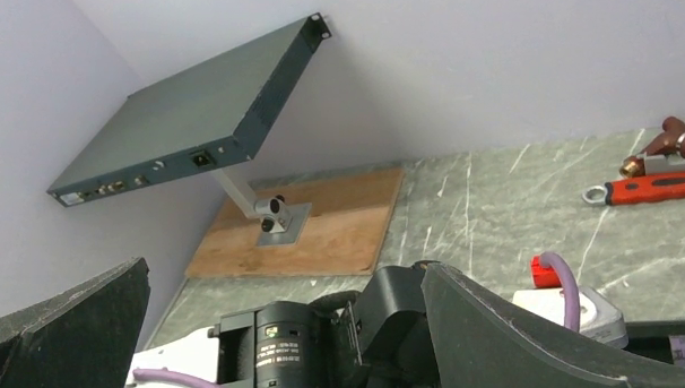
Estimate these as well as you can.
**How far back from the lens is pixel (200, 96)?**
Approx. 72.9 centimetres.

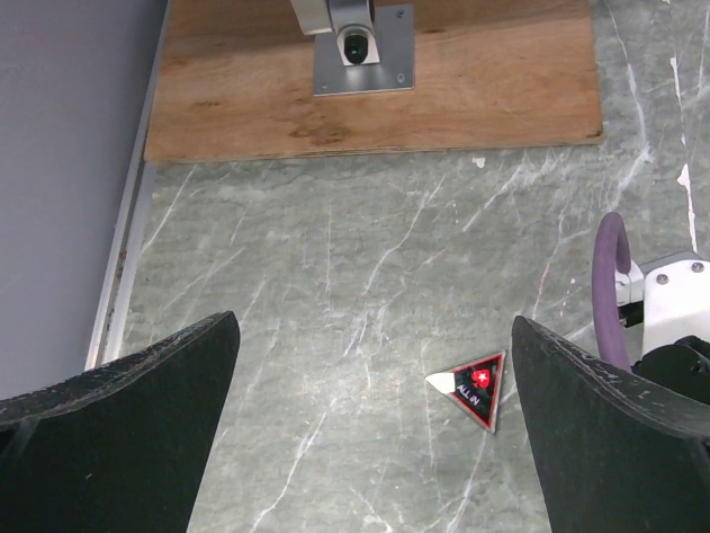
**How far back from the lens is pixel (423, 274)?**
Approx. 42.3 centimetres.

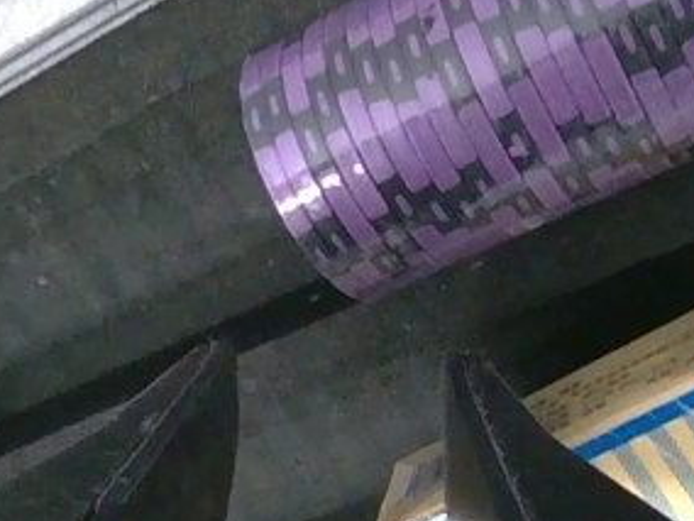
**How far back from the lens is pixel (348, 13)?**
Approx. 14.1 centimetres.

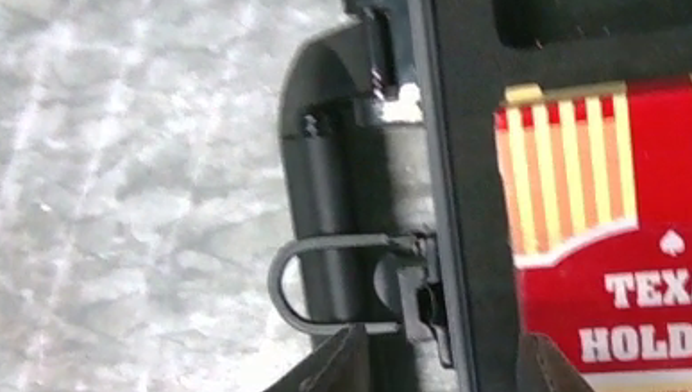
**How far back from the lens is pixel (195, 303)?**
Approx. 26.8 centimetres.

